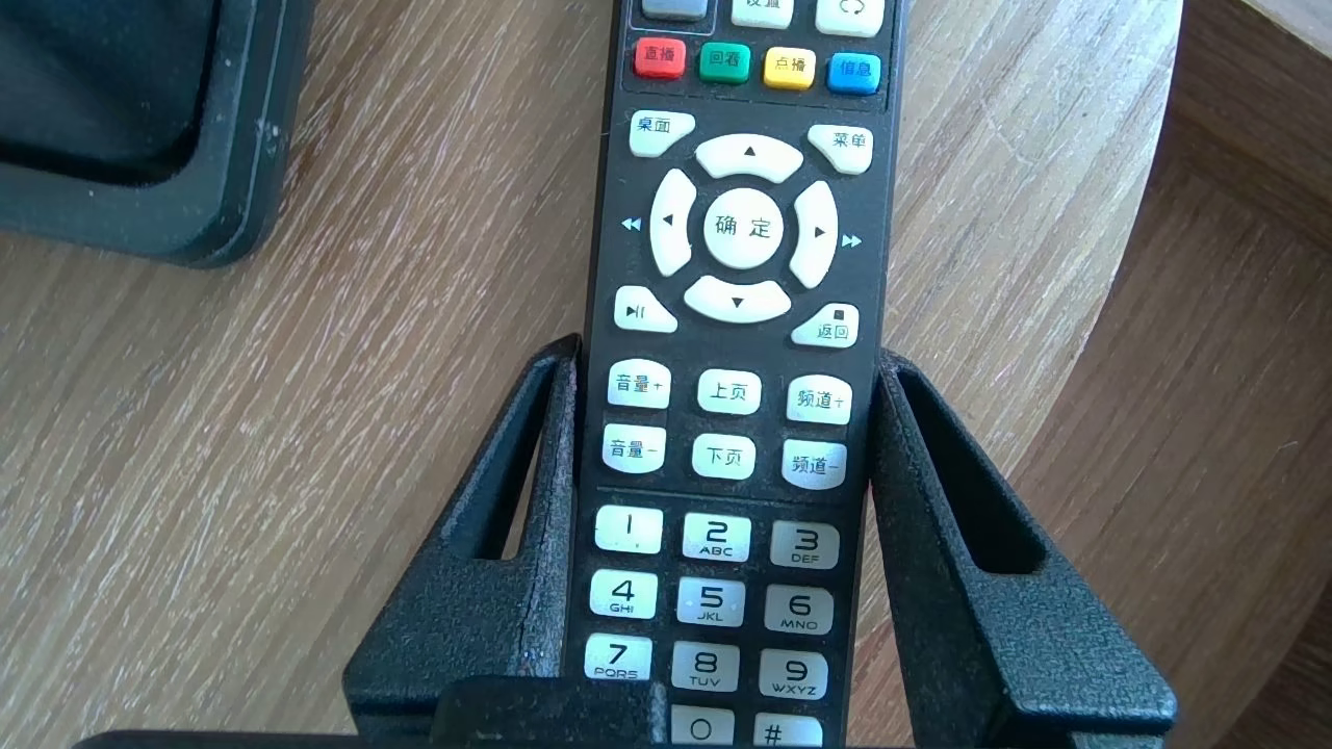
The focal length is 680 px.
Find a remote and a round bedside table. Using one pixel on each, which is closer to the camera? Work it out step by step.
Remote: at (734, 312), depth ≈ 9.8 cm
Round bedside table: at (313, 438), depth ≈ 14.3 cm
Comparison: 9.8 < 14.3
Closer: remote
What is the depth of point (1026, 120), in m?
0.135
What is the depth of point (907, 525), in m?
0.085
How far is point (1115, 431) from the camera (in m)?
0.225
